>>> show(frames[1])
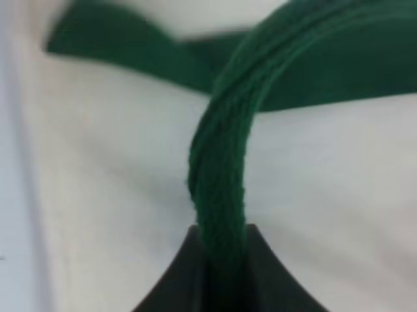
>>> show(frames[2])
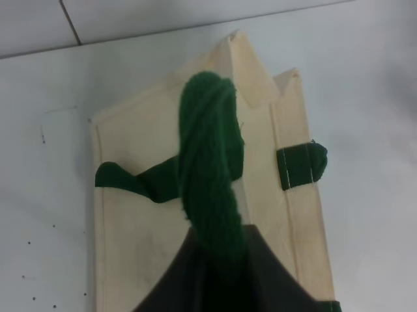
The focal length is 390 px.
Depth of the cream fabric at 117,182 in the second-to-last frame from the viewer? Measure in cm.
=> About 21.1 cm.
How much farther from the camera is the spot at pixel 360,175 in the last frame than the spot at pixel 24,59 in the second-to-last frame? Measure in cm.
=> 28.7 cm.
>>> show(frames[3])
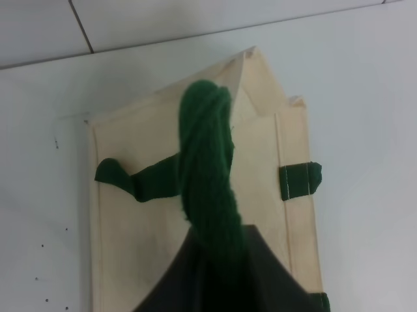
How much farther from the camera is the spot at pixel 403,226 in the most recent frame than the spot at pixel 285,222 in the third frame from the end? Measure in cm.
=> 26.7 cm.
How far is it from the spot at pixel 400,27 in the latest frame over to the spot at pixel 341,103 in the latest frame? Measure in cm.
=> About 14.1 cm.
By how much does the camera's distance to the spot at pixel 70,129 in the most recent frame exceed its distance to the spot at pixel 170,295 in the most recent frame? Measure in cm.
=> About 39.6 cm.
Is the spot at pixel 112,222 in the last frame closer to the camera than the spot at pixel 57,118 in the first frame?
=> Nope.
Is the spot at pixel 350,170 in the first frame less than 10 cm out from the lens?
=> Nope.
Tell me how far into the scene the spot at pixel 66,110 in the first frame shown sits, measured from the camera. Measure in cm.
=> About 20.3 cm.
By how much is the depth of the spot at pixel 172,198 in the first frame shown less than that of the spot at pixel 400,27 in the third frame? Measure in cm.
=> 32.6 cm.
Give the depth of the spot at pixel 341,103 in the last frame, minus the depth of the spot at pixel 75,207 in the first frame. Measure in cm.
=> 29.3 cm.
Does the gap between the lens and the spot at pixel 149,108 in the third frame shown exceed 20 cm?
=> Yep.
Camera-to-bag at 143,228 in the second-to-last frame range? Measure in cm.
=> About 44.2 cm.
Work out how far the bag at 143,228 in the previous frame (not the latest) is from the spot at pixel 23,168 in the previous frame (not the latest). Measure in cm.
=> About 15.4 cm.
